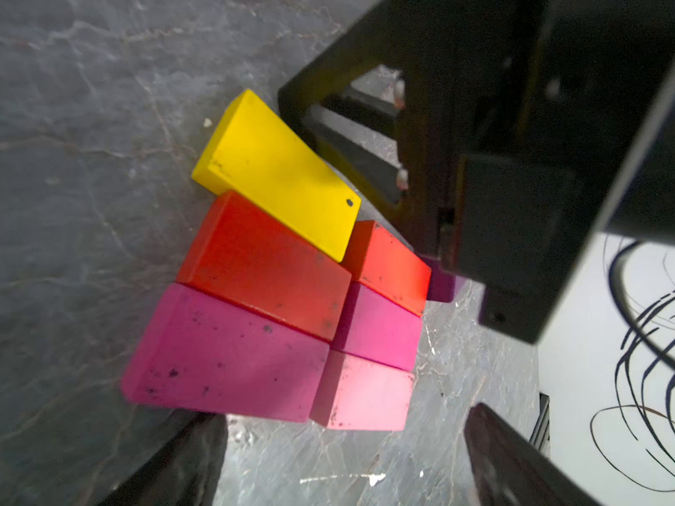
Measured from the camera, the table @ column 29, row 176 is 6.8 centimetres away.
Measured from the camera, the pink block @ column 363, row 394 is 12.8 centimetres away.
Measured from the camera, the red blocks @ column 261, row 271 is 9.2 centimetres away.
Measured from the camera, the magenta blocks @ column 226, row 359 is 8.4 centimetres away.
